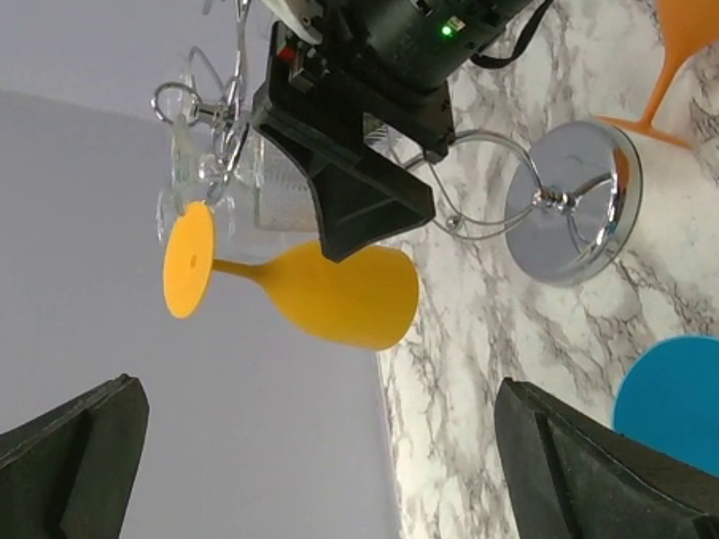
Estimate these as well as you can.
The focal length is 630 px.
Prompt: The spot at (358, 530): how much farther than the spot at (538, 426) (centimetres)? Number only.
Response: 61.2

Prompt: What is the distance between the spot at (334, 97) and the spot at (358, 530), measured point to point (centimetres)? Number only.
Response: 59.7

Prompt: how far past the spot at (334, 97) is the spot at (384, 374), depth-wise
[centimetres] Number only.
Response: 55.2

